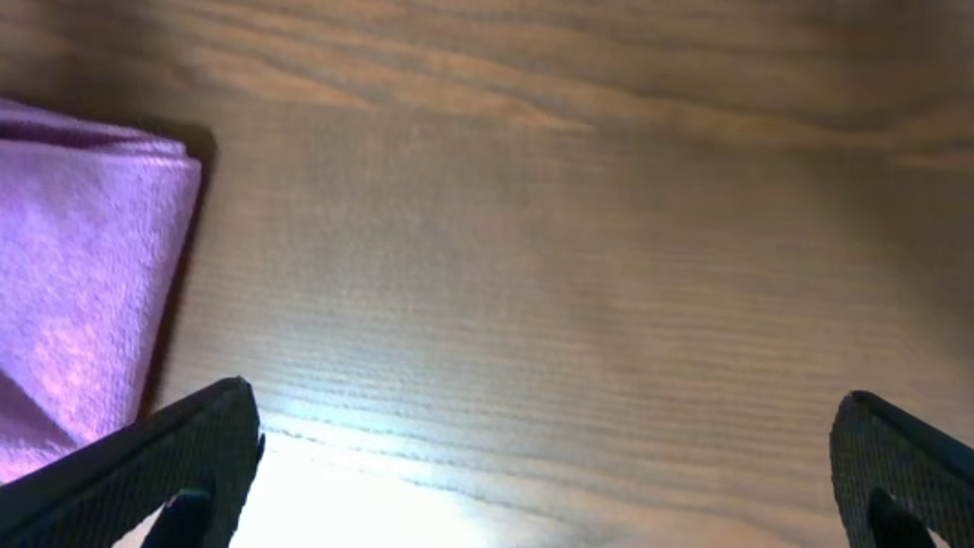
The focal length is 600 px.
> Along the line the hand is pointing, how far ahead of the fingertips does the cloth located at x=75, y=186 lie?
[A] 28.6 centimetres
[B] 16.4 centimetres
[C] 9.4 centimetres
B
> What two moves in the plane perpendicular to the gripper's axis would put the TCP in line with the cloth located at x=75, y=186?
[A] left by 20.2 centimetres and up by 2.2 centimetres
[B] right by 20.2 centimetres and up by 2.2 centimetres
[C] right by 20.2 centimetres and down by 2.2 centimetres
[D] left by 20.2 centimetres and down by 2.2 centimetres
D
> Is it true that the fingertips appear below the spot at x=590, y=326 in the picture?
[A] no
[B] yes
B
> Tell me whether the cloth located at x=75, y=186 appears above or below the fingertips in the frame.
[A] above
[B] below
A
